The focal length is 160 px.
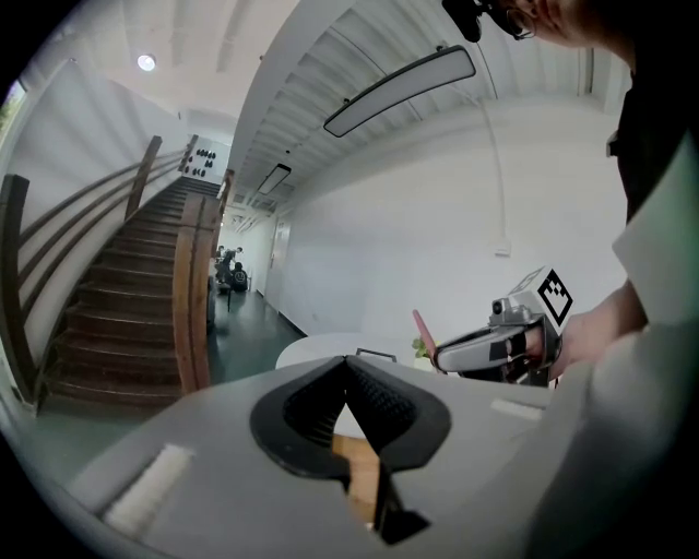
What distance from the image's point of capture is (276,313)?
2.979 meters

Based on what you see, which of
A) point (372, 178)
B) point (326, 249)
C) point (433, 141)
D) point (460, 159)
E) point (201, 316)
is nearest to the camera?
point (201, 316)

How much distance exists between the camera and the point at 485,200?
0.813 m

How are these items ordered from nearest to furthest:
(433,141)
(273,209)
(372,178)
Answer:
(433,141) < (372,178) < (273,209)

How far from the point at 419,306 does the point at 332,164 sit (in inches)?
88.37

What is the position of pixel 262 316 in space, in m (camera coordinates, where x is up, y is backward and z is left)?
(-0.684, -2.729, 1.525)

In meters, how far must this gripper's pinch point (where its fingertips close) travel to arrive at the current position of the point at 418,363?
0.516

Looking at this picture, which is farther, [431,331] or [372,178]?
[372,178]

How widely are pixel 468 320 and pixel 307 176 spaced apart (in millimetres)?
3056

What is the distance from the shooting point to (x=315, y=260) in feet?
7.144

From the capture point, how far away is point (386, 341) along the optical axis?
766mm

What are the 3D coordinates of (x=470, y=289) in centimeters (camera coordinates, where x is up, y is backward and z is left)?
(-7.3, -87.8, -75.2)

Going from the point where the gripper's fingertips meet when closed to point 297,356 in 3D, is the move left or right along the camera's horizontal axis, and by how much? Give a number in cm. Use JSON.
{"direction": "left", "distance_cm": 17.6}

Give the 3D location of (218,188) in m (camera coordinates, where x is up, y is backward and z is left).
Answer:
(2.124, -3.025, 3.039)

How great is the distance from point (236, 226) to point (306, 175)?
9.166 ft

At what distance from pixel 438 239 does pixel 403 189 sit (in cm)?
56.4

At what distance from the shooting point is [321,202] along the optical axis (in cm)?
221.0

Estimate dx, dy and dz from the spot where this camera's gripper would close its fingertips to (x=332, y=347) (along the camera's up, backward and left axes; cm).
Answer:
(-22.0, -50.6, 6.8)

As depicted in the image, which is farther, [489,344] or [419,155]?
[419,155]

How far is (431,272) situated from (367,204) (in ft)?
3.084

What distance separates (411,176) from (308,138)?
4.603 ft

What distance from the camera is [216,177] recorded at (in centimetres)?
409.4

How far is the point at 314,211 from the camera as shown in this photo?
233.9cm

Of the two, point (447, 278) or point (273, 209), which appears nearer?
point (447, 278)

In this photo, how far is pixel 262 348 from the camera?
1717 millimetres

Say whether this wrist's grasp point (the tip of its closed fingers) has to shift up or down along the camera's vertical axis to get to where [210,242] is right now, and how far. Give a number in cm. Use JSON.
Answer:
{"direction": "up", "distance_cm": 21.6}

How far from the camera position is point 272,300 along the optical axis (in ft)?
10.814
